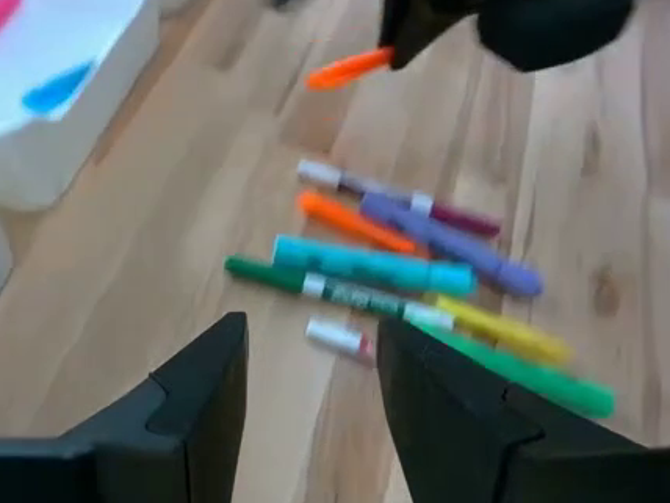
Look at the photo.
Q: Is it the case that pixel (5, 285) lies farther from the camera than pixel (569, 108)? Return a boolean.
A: False
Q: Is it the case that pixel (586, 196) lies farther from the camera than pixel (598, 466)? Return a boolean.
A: True
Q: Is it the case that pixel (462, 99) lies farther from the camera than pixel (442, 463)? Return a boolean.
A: True
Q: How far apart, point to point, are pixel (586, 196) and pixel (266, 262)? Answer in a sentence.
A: The actual distance between pixel (586, 196) and pixel (266, 262) is close to 23.6 cm.
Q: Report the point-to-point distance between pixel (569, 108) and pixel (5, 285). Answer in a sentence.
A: The Euclidean distance from pixel (569, 108) to pixel (5, 285) measures 42.1 cm.
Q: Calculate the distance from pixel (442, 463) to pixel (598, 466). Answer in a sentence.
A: Going straight from pixel (442, 463) to pixel (598, 466) covers 3.3 cm.
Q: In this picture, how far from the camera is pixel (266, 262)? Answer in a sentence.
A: The depth of pixel (266, 262) is 30.5 cm.
